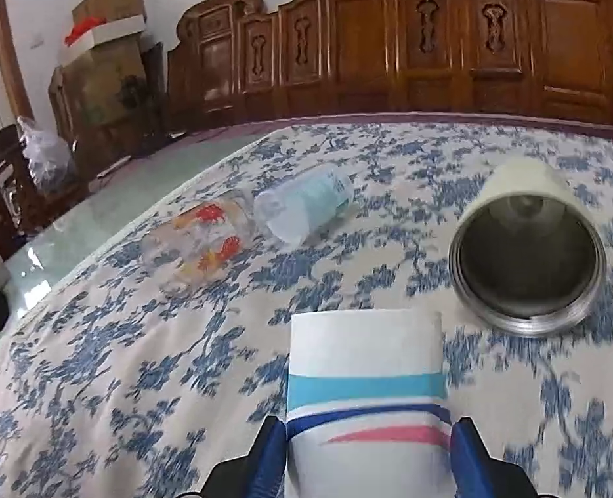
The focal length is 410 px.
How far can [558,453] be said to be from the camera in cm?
14.4

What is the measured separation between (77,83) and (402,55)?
59.58 inches

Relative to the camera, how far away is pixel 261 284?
32.7 centimetres

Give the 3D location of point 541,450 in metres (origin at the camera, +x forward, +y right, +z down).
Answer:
(0.149, 0.109, 0.092)

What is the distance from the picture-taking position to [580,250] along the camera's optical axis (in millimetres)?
204

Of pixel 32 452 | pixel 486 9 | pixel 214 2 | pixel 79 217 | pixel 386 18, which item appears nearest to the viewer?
pixel 32 452

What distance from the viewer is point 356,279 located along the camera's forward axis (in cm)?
30.3

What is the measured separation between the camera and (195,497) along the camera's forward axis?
0.236ft

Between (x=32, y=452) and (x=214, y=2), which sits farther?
(x=214, y=2)

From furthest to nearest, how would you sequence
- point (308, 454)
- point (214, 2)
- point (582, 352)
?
point (214, 2) → point (582, 352) → point (308, 454)

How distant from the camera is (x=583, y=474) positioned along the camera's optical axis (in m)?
0.130

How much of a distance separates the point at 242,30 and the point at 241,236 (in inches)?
61.14

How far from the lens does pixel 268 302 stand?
30.2cm

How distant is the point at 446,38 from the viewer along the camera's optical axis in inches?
45.20

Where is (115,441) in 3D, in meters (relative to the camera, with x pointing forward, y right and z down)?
(0.216, -0.126, 0.113)

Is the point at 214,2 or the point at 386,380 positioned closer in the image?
the point at 386,380

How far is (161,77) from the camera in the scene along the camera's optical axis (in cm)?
192.3

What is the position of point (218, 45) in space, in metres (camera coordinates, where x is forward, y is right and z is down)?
(1.665, -0.426, -0.943)

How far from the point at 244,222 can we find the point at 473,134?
40.5cm

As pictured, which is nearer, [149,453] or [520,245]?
[149,453]

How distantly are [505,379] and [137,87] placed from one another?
2016 millimetres

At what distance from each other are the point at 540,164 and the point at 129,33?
211.1 cm

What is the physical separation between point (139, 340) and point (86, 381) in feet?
0.182
